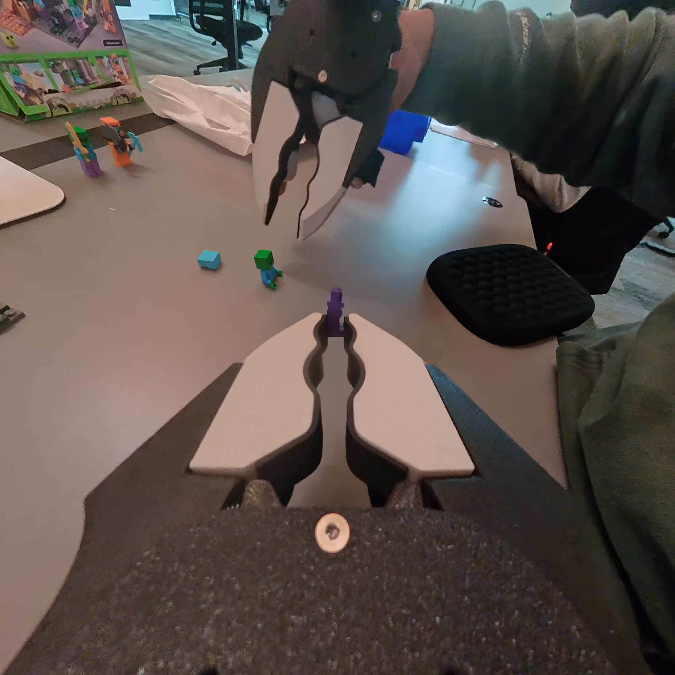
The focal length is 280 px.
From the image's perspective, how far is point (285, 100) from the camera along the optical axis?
198 mm

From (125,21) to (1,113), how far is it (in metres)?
5.657

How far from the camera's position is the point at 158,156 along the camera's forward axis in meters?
0.361

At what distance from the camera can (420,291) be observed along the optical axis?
291 mm

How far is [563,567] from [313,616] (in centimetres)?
4.3

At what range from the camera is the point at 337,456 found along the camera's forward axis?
0.570 ft

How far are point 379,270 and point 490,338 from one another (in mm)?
126

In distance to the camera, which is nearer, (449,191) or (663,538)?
(663,538)

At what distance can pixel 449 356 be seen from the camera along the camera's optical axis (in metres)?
0.242

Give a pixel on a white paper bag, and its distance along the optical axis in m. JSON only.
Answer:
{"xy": [204, 109], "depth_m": 0.429}

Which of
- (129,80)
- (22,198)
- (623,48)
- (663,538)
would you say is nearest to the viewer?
(663,538)

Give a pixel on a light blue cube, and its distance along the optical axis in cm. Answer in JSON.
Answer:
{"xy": [209, 259], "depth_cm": 24.6}

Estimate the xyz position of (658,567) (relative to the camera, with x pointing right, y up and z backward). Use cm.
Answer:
(14.6, -10.5, -12.9)

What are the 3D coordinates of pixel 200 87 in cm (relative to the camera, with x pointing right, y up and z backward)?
(-19.9, 36.2, -41.1)

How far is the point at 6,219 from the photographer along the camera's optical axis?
0.237 meters

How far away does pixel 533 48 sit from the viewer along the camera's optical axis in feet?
0.723

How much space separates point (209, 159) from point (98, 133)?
0.470 feet

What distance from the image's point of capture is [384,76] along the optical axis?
183 millimetres

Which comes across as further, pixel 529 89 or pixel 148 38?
pixel 148 38
